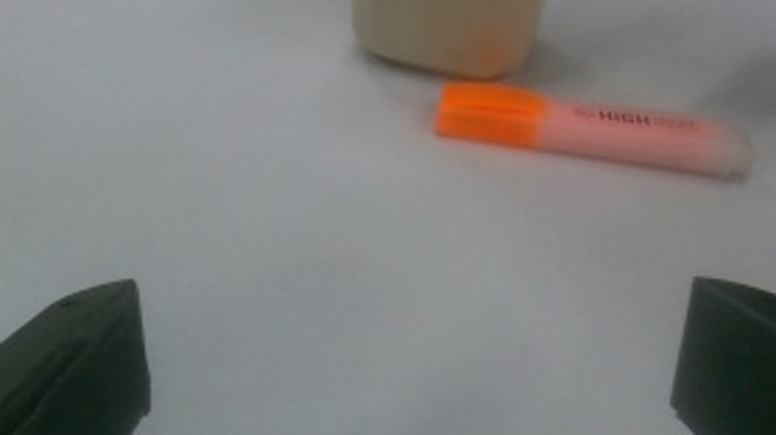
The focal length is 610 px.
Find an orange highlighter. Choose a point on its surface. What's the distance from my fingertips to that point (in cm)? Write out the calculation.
Where the fingertips would meet: at (403, 308), depth: about 11.4 cm
Orange highlighter: at (593, 129), depth: about 23.1 cm
Ahead = object depth - fingertip depth = 23.1 - 11.4 = 11.7 cm
Right of the fingertips: about 8.2 cm
Down from the fingertips: about -6.1 cm
Distance = sqrt(ahead^2 + right^2 + down^2) = sqrt(11.7^2 + 8.2^2 + (-6.1)^2) = 15.5 cm
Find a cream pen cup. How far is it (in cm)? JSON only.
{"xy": [456, 1], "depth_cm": 24.2}
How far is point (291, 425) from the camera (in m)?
0.155
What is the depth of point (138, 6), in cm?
30.7
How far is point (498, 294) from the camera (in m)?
0.188
